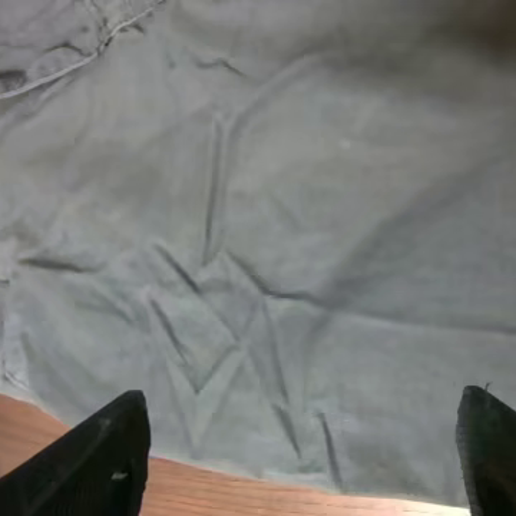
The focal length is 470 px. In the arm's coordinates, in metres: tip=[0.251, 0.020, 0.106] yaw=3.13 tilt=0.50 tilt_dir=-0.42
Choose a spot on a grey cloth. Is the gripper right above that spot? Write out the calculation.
Grey cloth: at (350, 207)
Going straight down, the gripper lands at: (425, 281)
Error right in the image ≈ -0.034 m
Error up in the image ≈ 0.030 m
Image right, in the arm's axes = (cos(yaw), sin(yaw)) = (cos(3.13), sin(3.13)) = (-1.000, 0.012)
Image up, in the arm's axes = (-sin(yaw), cos(yaw)) = (-0.012, -1.000)
Move = error right · image right + error up · image up = -0.034 · (-1.000, 0.012) + 0.030 · (-0.012, -1.000) = (0.034, -0.030) m
Target = tip + move = (0.251, 0.020) + (0.034, -0.030) = (0.285, -0.010) m
Distance to move = √(0.034² + (-0.030)²) = 0.045 m
Lined up (within 0.02 m)? 0.045 ≥ 0.02, so no
